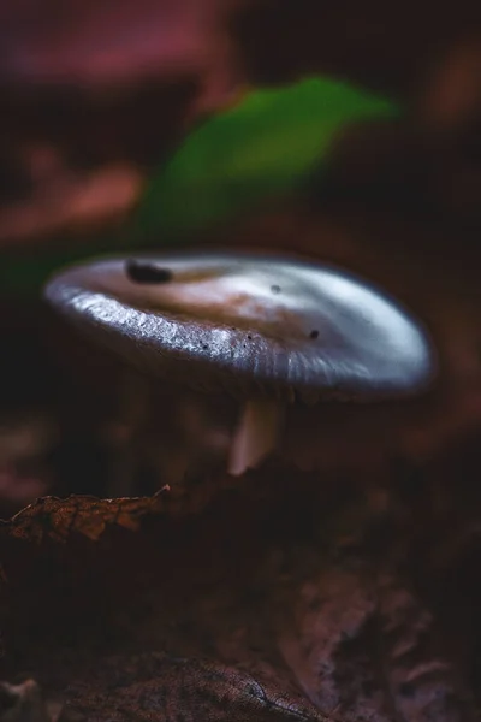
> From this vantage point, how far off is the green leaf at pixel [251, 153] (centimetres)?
18.7cm, roughly.
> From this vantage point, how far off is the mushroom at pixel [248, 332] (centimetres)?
12.4cm, roughly.
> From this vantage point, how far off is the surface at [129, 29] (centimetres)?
23.4cm, roughly.
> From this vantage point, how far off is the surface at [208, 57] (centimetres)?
23.4cm, roughly.
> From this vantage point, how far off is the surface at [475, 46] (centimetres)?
23.8cm, roughly.
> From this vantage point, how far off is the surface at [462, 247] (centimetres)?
22.4cm, roughly.
